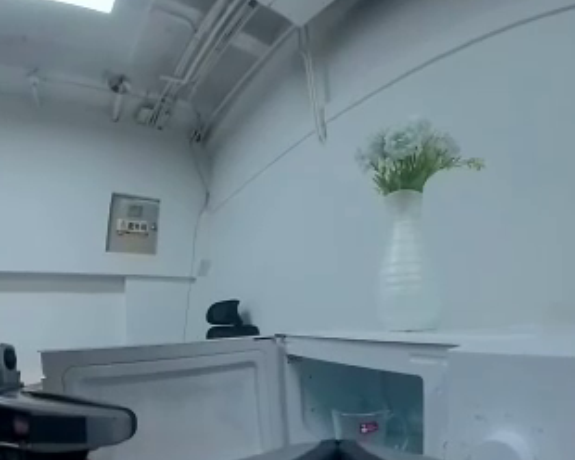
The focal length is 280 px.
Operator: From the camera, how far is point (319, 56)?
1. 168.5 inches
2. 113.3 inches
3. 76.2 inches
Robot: 3
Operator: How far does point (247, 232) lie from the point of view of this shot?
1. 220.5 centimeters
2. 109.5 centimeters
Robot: 1
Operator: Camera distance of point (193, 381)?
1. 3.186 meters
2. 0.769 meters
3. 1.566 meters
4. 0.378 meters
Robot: 4
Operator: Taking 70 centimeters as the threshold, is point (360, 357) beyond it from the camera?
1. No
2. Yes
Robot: 1
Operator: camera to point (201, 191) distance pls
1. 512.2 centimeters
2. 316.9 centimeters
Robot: 2
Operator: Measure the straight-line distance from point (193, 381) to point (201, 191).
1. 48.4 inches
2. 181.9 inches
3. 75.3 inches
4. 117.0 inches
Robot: 4
